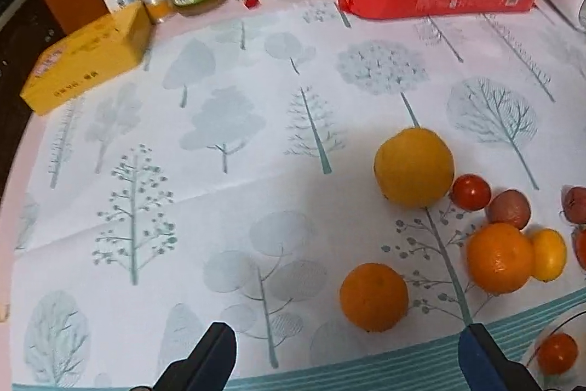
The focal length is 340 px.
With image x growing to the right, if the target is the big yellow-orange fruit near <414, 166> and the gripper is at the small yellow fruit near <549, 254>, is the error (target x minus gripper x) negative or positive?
Negative

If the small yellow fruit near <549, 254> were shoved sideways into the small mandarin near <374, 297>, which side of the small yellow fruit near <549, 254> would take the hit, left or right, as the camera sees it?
Left

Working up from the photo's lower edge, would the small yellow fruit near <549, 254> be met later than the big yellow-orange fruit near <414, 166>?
No

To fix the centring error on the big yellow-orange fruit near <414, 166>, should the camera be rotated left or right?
Right

